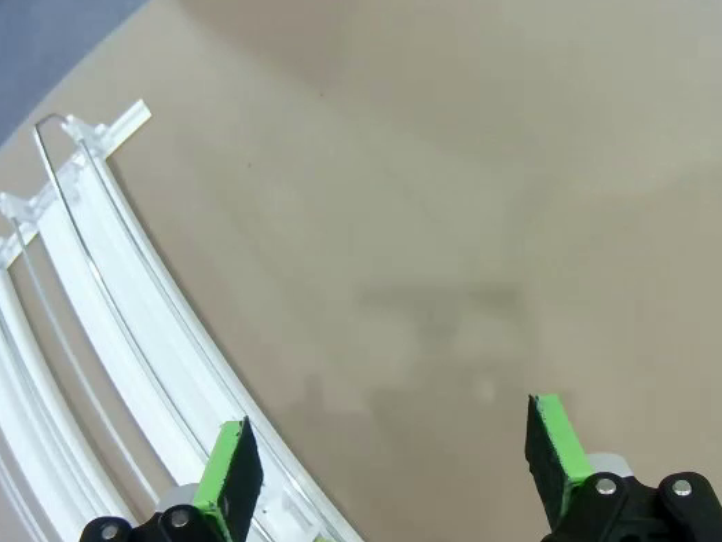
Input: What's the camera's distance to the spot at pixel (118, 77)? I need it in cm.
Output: 29.7 cm
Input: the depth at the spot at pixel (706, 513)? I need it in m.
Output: 0.072 m
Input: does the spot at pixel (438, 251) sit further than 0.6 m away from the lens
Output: no
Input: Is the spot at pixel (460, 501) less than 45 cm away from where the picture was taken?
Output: yes
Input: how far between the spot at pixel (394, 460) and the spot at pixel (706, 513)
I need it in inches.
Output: 7.0 in
